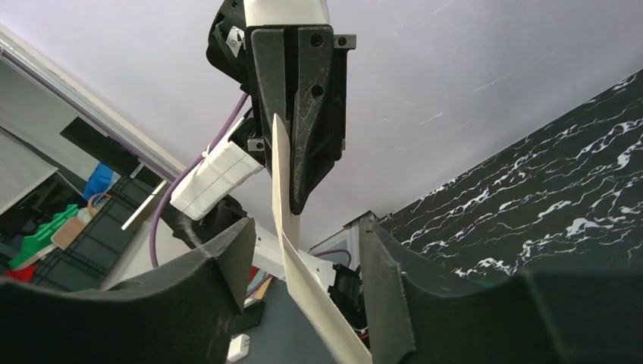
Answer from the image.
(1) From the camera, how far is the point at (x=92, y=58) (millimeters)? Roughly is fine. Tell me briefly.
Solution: That's 689 millimetres.
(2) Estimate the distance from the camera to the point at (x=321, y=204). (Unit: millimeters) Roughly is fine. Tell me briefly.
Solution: I'd say 899 millimetres.
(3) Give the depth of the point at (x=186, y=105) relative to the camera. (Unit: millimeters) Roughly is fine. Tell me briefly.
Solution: It's about 744 millimetres away.
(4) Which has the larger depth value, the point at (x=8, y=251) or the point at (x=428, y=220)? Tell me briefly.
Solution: It's the point at (x=8, y=251).
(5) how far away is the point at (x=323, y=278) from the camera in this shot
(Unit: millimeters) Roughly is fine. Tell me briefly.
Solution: Roughly 583 millimetres from the viewpoint.
